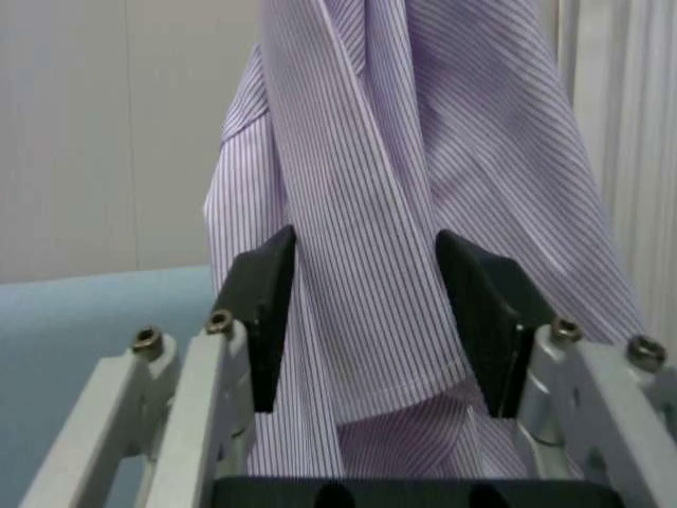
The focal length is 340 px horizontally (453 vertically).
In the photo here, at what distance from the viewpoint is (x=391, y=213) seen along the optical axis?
136mm

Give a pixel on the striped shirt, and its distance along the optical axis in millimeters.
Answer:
(360, 159), 139 millimeters

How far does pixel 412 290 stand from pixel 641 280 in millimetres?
946

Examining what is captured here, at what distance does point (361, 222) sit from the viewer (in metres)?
0.139

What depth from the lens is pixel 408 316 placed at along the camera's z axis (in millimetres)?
136

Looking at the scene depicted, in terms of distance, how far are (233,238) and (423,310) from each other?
0.093 meters

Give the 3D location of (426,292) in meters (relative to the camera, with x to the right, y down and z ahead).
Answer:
(0.036, 0.011, 0.134)

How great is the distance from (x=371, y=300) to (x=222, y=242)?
3.03 inches

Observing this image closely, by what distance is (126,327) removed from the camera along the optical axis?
0.448 metres

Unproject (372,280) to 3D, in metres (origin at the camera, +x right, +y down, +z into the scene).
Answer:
(0.015, 0.008, 0.139)

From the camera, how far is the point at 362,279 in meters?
0.140

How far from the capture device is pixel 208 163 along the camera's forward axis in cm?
58.9

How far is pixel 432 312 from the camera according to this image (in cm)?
13.3

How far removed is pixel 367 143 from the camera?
13.8 cm
